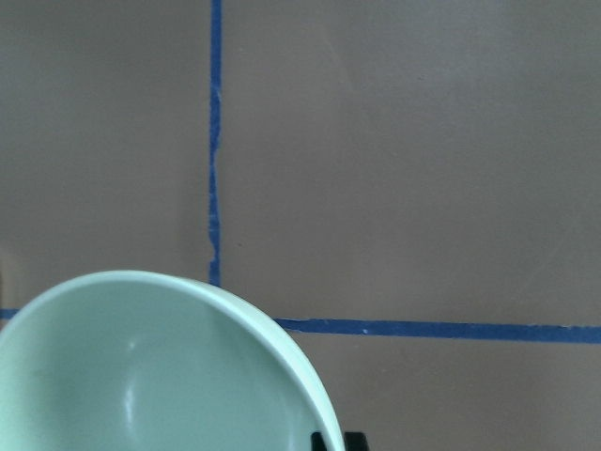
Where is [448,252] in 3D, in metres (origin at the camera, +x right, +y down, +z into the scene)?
(0.094, 0.018, 0.278)

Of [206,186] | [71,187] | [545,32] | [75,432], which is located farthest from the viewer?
[71,187]

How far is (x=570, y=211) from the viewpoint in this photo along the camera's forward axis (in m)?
0.258

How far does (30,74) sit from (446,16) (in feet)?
1.218

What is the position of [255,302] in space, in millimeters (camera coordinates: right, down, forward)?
(-34, 57, 318)

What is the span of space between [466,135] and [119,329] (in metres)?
0.230

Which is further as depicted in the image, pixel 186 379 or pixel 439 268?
pixel 439 268

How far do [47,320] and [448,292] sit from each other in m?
0.221

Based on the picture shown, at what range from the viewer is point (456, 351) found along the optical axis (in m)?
0.272

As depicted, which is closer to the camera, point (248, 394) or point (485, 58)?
point (248, 394)

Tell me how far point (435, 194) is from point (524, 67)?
0.313 feet

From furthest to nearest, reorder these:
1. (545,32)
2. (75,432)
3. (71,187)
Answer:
(71,187) → (545,32) → (75,432)

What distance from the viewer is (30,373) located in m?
0.179

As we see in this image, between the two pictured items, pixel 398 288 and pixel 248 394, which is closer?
pixel 248 394

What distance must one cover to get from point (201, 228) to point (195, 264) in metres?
0.028

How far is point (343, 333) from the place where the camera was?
0.967 ft

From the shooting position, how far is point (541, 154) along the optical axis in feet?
0.870

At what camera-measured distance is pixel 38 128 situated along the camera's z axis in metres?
0.399

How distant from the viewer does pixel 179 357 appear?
7.44 inches

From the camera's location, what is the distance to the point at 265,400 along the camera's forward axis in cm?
18.5

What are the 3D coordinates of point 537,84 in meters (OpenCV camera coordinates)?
(0.146, -0.087, 0.269)

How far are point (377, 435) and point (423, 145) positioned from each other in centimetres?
19.2

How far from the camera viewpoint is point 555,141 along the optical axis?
0.263m
